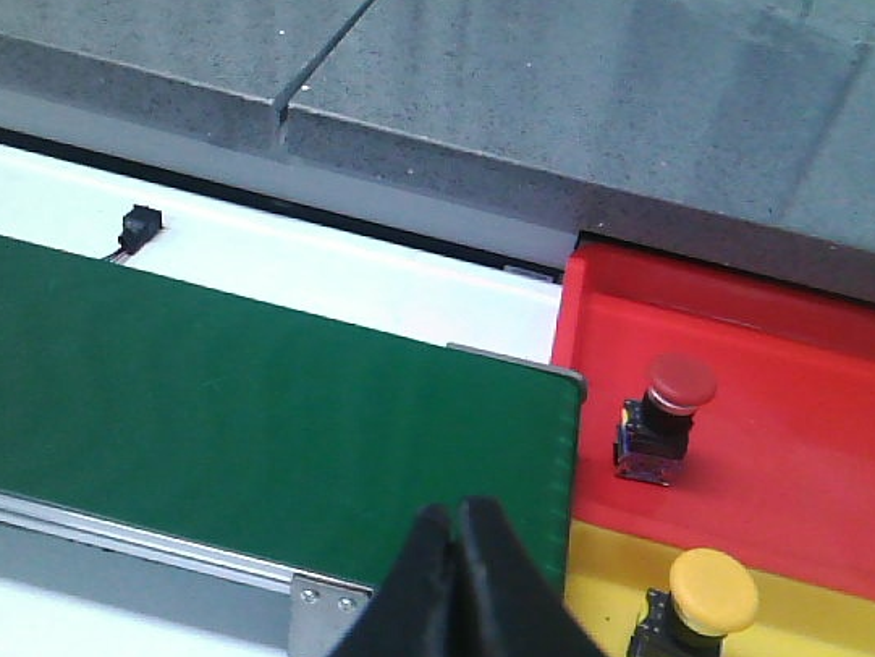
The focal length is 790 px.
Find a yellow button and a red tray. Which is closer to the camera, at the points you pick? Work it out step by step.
Yellow button: pixel (712, 588), depth ≈ 33.8 cm
Red tray: pixel (828, 474), depth ≈ 49.9 cm
Depths: 33.8 < 49.9
Closer: yellow button
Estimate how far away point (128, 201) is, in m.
0.591
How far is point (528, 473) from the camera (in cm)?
37.5
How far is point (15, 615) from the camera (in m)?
0.360
